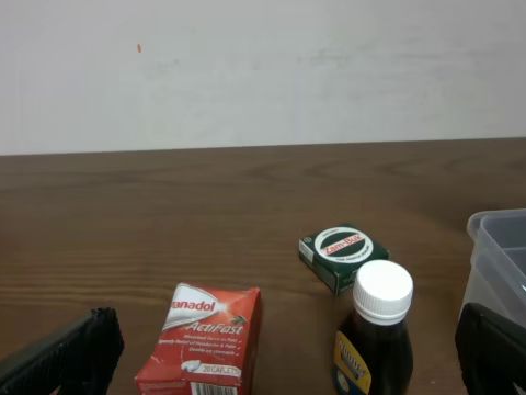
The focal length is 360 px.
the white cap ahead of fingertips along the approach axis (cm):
7
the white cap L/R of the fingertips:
right
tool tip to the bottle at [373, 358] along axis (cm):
7
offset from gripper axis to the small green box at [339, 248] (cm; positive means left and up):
-6, -12
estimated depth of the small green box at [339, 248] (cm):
34
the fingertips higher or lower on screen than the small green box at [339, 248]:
lower
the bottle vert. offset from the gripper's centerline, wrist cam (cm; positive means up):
-9
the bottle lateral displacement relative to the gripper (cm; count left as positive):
-5
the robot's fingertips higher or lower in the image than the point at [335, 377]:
higher
